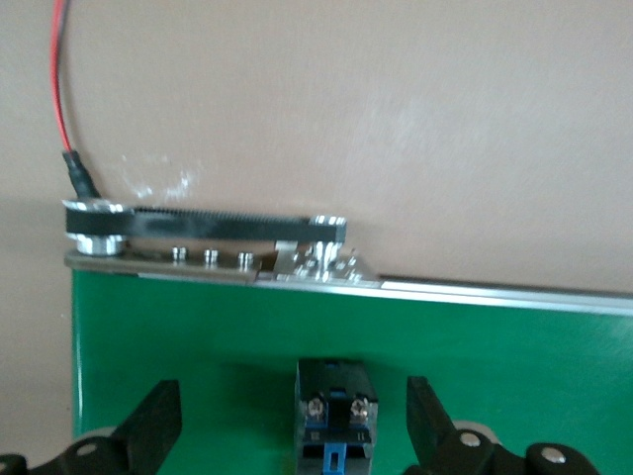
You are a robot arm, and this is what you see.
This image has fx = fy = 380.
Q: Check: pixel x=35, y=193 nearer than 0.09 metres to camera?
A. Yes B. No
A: B
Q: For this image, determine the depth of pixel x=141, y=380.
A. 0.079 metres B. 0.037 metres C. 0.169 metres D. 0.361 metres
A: C
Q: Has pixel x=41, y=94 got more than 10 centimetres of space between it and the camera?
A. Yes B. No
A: A
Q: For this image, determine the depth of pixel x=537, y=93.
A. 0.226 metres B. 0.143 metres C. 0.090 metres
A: A
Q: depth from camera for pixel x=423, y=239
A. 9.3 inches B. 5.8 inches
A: A
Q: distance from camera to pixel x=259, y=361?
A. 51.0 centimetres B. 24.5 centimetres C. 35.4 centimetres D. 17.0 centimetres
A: D
